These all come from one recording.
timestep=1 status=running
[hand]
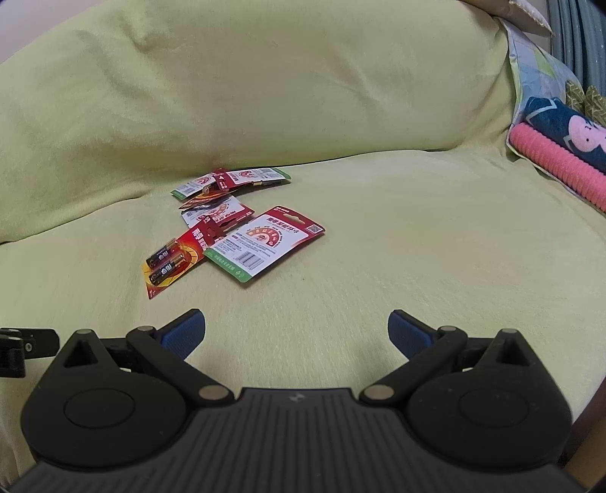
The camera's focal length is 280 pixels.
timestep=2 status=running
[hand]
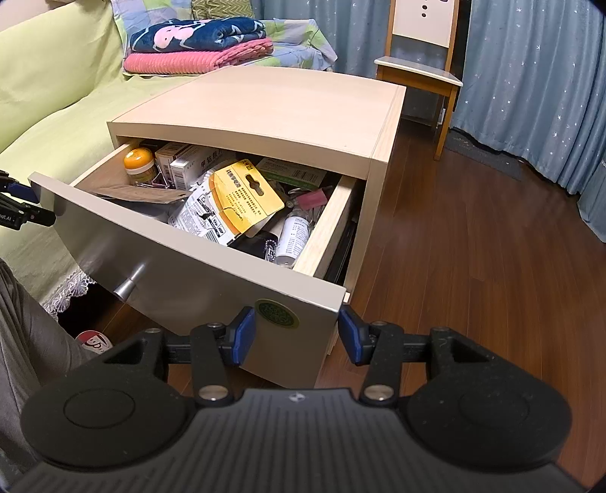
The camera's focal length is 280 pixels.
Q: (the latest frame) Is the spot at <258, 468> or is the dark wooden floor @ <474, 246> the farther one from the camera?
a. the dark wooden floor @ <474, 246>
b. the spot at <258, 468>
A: a.
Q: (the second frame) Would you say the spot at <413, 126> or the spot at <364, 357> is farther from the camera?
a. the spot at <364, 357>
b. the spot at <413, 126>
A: b.
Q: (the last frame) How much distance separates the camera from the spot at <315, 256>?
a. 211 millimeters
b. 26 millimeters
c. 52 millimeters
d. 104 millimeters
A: a.
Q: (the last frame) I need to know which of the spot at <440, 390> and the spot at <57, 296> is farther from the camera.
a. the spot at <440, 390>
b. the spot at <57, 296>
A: b.
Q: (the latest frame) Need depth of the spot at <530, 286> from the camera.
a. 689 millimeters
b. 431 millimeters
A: a.
